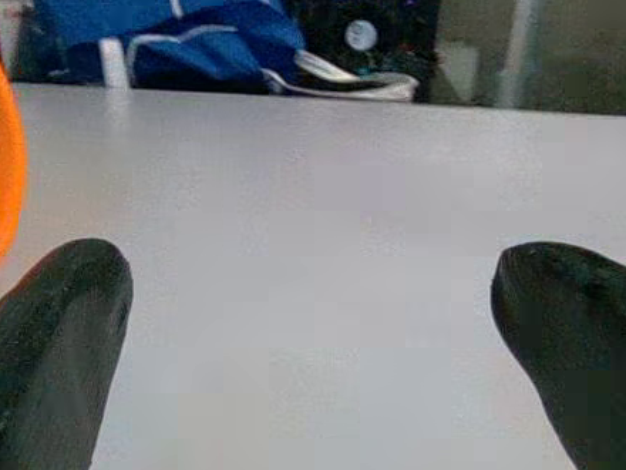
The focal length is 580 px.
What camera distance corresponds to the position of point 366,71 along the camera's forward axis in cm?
88.7

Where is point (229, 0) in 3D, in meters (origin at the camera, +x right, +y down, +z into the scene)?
(-0.108, -0.303, 0.737)

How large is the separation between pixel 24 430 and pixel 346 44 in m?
0.967

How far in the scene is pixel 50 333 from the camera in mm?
66

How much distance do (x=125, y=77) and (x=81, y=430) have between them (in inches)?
27.77

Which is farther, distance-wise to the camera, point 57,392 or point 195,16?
point 195,16

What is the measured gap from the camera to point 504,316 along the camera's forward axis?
10.5 centimetres

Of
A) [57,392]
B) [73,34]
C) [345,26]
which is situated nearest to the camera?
[57,392]

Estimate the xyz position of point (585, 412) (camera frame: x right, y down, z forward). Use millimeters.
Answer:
(38, 25, 84)

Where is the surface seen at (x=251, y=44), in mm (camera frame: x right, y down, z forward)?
(-82, -252, 758)

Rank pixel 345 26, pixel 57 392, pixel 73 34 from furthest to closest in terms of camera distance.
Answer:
pixel 345 26
pixel 73 34
pixel 57 392

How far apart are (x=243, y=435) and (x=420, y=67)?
2.670ft

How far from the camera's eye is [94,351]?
8.1 cm

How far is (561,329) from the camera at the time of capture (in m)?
0.087

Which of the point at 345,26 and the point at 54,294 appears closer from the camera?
the point at 54,294

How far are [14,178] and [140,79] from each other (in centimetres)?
55.0

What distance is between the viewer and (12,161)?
218mm

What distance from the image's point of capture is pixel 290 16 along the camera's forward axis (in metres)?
0.992

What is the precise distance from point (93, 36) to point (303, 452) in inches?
26.74

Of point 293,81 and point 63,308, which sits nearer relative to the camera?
point 63,308

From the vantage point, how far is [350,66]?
0.915 meters

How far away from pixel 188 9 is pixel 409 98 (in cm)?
30.4

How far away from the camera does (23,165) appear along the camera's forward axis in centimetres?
22.1
